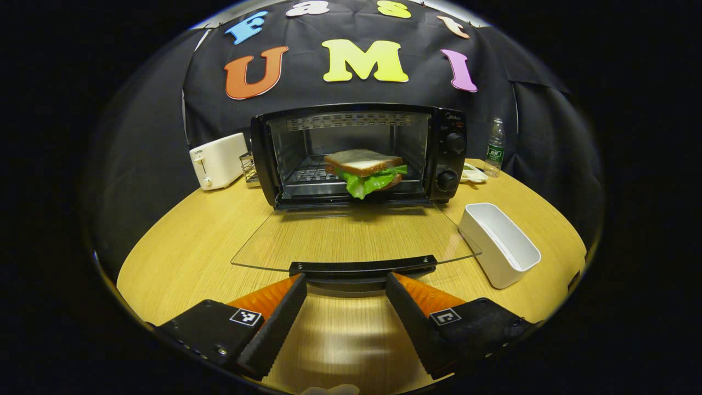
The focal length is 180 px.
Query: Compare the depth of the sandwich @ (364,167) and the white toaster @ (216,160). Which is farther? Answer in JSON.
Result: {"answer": "white toaster"}
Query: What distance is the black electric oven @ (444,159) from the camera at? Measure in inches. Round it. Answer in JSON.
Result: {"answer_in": 9}
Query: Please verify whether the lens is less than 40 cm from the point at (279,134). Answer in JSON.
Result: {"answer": true}
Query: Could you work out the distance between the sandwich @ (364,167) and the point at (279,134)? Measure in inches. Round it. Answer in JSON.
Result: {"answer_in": 6}
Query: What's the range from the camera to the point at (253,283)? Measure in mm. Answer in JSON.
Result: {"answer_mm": 164}
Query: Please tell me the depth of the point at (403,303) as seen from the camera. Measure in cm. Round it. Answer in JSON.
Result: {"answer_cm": 10}
